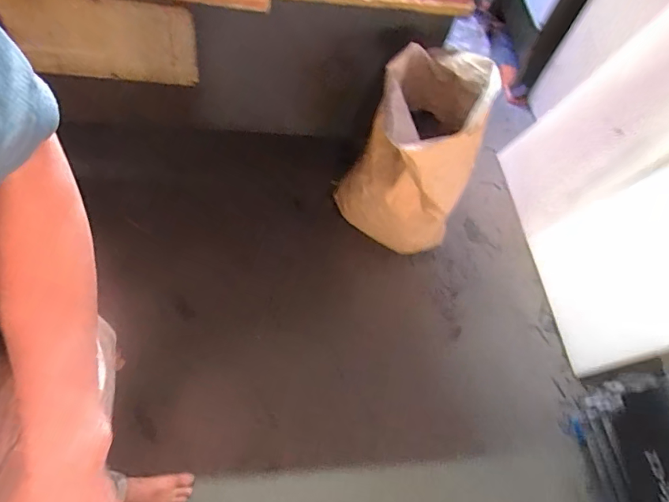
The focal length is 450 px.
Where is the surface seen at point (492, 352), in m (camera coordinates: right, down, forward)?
(0.507, 0.326, 1.426)

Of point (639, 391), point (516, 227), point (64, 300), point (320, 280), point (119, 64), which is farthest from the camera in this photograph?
point (516, 227)

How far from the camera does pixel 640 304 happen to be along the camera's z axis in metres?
1.67

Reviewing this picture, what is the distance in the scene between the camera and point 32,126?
0.888ft

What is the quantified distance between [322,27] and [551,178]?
108.3 cm

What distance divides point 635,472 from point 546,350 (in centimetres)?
41.4

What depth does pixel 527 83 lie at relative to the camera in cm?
235.7

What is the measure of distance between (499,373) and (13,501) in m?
1.35

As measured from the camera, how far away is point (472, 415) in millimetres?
1316

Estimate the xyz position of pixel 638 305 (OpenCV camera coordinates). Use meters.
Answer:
(1.139, 0.204, 1.670)

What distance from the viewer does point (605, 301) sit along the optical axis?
1.71 meters

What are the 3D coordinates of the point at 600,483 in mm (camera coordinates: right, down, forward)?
(697, 610, 1168)

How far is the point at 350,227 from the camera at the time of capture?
1.59 meters

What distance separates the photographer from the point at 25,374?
11.90 inches

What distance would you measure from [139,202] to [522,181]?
1.49m

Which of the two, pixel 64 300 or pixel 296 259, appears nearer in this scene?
pixel 64 300

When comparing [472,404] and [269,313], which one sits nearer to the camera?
[472,404]

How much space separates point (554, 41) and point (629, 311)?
1.29 m

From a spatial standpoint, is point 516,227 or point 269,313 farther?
point 516,227

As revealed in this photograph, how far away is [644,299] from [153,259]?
1.78 m

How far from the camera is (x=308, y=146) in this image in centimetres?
155.0

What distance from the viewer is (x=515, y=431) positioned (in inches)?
51.23

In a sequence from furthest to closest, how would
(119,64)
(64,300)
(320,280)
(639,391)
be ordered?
1. (320,280)
2. (119,64)
3. (639,391)
4. (64,300)
